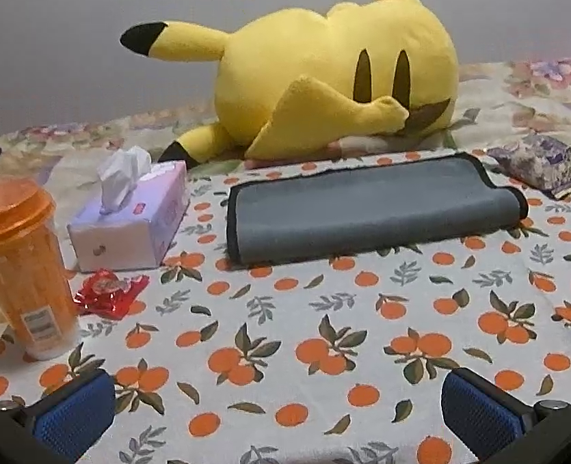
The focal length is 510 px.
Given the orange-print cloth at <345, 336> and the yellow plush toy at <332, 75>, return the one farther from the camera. the yellow plush toy
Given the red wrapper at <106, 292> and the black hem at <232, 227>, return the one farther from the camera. the black hem
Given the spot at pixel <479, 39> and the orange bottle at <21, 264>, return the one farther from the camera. the spot at pixel <479, 39>
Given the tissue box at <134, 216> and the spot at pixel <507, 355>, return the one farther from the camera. the tissue box at <134, 216>
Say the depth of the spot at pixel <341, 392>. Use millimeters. 322 millimeters
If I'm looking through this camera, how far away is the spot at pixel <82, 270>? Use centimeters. 49.7 centimeters
